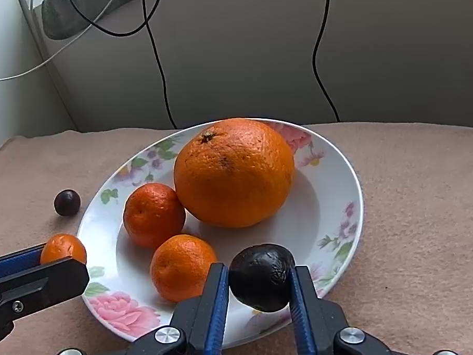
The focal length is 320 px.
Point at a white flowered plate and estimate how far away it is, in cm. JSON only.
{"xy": [336, 198], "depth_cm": 18.0}
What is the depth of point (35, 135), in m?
0.485
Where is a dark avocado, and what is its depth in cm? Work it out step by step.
Location: (262, 277)
Edge pixels: (256, 310), (264, 243)
Size in pixels = √((264 − 256)² + (310 − 243)²) = 67 px
Actual size ≈ 2.6 cm
Depth = focal length × actual size ÷ size in pixels = 320 × 2.6 ÷ 67 = 12.4 cm
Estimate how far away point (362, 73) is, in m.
0.359
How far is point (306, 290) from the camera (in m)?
0.102
